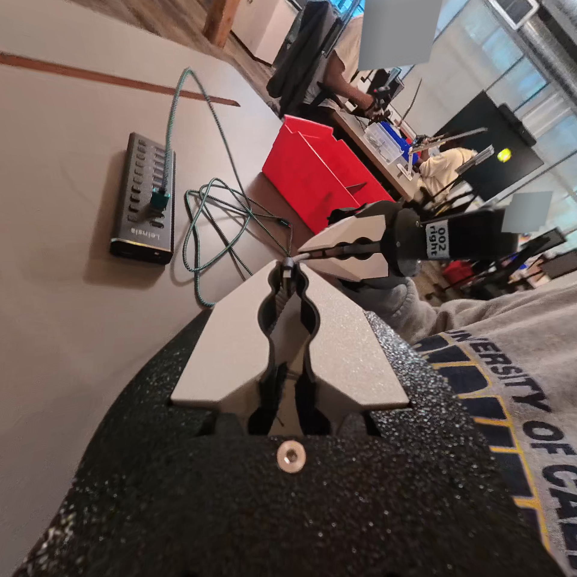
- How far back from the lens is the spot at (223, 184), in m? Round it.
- 0.38 metres
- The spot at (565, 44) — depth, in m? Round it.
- 3.71 metres
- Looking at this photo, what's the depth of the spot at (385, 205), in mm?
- 242 millimetres
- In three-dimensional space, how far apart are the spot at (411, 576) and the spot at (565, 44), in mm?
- 6751 millimetres
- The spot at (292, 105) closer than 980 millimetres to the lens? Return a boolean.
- false
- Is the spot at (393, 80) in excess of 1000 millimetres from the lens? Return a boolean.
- true
